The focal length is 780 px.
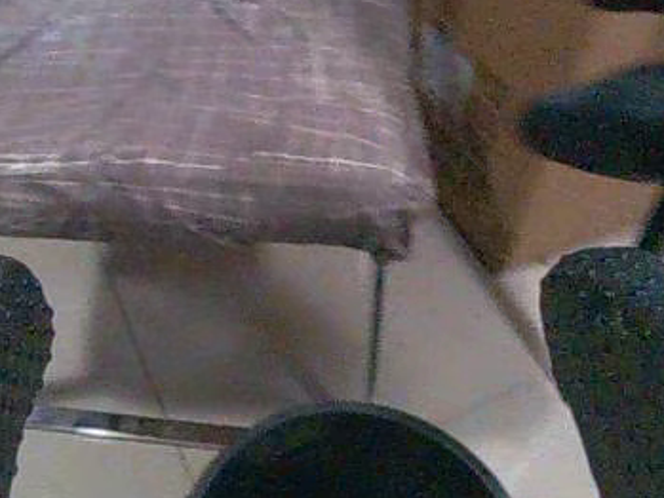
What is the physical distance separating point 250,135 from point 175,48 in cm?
12.6

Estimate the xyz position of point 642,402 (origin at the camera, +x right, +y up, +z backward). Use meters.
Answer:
(0.031, -0.015, -0.083)

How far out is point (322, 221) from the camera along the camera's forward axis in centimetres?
53.5

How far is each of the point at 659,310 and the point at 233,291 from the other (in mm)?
878

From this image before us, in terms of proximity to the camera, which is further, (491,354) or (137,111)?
(491,354)

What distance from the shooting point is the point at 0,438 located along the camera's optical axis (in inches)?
3.18

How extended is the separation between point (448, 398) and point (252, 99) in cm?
44.8

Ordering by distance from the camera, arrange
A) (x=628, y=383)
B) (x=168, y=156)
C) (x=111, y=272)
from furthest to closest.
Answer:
(x=111, y=272) > (x=168, y=156) > (x=628, y=383)

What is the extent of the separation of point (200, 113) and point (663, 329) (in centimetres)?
51.2

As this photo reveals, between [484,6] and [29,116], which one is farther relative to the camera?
[484,6]

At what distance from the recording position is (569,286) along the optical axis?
9.7 centimetres

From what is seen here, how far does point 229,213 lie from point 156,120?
9.3cm

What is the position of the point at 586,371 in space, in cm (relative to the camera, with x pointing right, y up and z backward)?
(2.9, -1.4, -9.3)

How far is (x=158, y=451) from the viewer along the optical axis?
814 millimetres

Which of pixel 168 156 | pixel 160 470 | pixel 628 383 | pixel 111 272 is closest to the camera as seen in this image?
pixel 628 383

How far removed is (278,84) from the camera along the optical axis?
58.4 centimetres

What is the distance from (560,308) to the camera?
0.10 m

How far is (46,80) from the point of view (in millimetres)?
585

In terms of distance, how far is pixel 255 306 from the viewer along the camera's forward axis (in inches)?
36.74

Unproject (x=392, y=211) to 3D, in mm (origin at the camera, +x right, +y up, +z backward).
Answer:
(39, 25, -535)

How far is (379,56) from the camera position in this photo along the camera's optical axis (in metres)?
0.61

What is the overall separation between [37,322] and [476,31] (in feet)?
2.63

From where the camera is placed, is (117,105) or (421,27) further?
(421,27)
